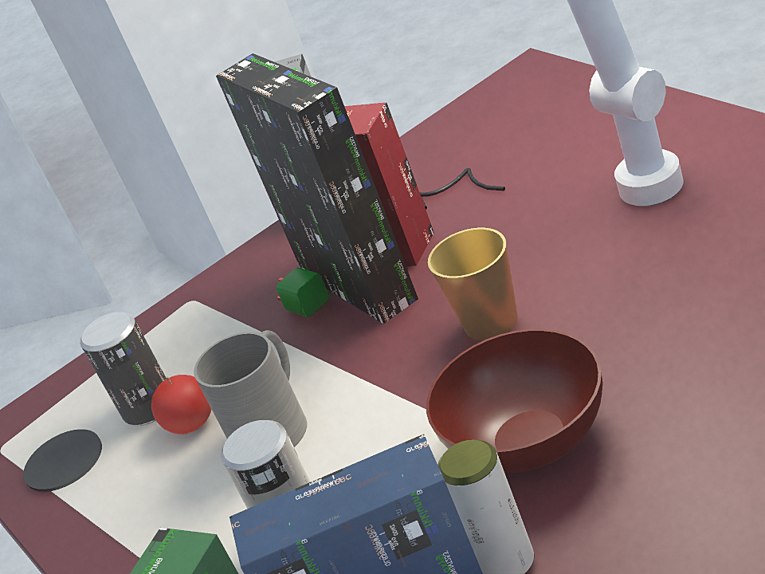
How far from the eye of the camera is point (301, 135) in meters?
1.465

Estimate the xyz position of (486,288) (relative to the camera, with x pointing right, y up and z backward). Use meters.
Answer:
(0.110, -0.002, -1.463)

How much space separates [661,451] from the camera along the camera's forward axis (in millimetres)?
1297

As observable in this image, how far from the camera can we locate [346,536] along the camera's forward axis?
1044 millimetres

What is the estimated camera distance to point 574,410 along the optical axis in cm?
136.4

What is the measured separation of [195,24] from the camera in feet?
8.504

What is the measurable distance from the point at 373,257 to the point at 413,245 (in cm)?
11.8

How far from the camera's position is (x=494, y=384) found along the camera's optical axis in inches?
55.47

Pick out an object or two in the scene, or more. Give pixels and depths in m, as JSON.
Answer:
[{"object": "box", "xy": [319, 183], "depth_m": 1.505}, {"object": "mug", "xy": [253, 390], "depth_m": 1.415}]

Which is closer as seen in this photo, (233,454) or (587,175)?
(233,454)

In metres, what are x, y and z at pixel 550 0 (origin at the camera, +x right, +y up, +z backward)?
(0.438, 0.748, -3.612)

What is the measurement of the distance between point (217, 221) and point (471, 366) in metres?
1.433

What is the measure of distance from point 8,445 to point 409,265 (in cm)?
52.4

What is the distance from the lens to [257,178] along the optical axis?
2.780 meters

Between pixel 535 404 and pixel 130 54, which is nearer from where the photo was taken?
pixel 535 404

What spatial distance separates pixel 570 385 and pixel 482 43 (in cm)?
227.9

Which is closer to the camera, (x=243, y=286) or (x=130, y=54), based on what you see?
(x=243, y=286)

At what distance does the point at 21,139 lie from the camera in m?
2.854
